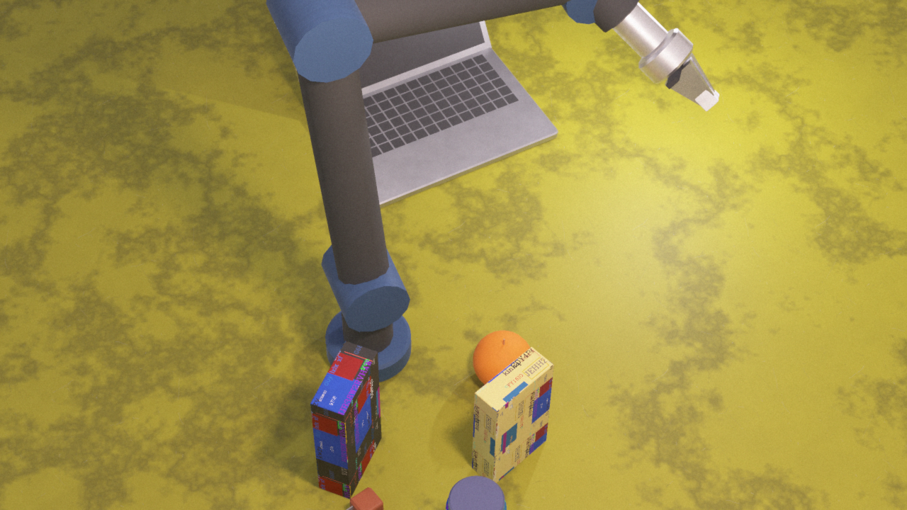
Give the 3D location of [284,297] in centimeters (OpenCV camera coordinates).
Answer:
(-22.7, 5.8, 215.4)

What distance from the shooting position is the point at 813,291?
2.17 meters

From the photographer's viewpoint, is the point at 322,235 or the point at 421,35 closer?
the point at 322,235

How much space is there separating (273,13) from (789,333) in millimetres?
872

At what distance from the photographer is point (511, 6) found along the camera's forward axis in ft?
5.95

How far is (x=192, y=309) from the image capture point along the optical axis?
7.018 ft

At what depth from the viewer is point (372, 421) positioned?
1945 millimetres

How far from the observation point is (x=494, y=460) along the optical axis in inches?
75.81

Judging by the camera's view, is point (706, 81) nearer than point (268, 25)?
Yes

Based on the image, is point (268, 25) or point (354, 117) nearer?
point (354, 117)

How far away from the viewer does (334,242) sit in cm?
189.1

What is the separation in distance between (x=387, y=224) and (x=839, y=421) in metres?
0.67

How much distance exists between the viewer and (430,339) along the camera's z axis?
6.929 ft

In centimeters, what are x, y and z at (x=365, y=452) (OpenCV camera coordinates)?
(-10.8, 24.2, 195.8)

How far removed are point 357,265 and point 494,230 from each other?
36.9 cm

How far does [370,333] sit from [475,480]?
266mm

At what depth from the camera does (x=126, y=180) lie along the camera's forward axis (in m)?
2.28

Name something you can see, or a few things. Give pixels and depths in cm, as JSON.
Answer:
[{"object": "box", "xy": [511, 415], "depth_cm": 188.3}]
